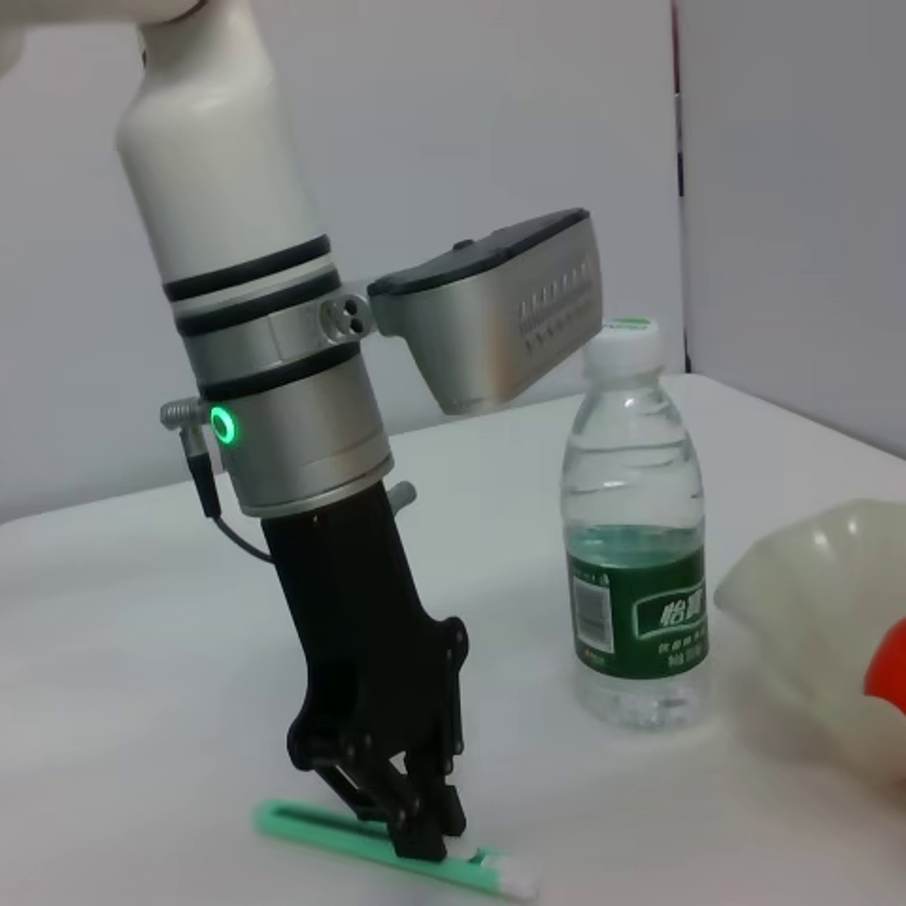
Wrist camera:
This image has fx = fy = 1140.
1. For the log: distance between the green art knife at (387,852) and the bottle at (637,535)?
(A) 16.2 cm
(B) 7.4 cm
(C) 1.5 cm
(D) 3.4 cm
(A)
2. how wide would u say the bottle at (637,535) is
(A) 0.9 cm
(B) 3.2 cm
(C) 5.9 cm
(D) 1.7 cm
(C)
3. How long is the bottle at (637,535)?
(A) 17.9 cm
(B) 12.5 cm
(A)
